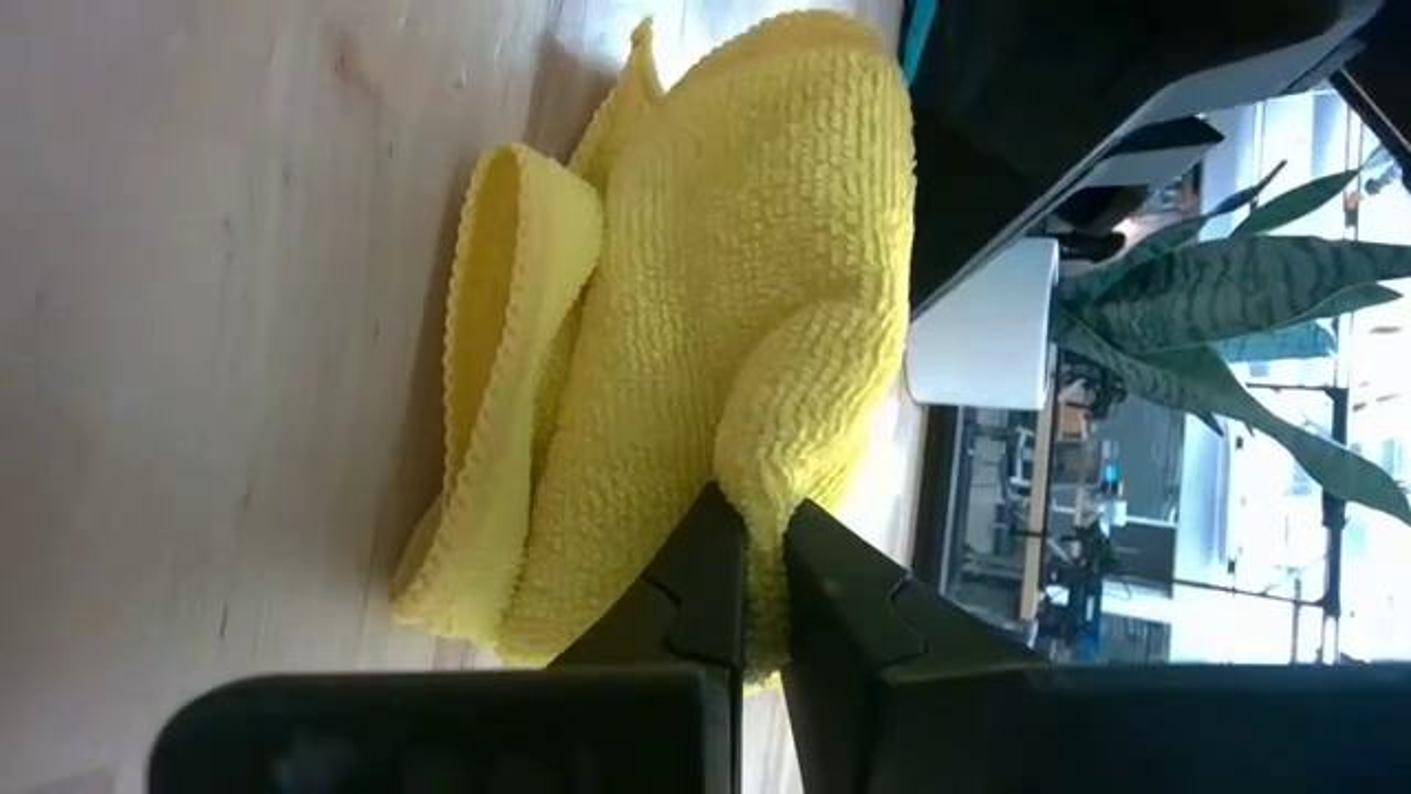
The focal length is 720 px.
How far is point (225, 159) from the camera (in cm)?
8.0
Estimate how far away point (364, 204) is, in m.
0.095
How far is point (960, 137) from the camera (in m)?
0.126
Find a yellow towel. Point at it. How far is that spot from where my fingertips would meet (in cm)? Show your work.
Where the fingertips would meet: at (772, 516), depth ≈ 10.9 cm
Yellow towel: at (677, 318), depth ≈ 11.0 cm
Forward = object depth - fingertip depth = 11.0 - 10.9 = 0.1 cm
Right of the fingertips ≈ -1.4 cm
Down from the fingertips ≈ -3.0 cm
Total distance = √(forward² + right² + down²) = √(0.1² + (-1.4)² + (-3.0)²) = 3.3 cm
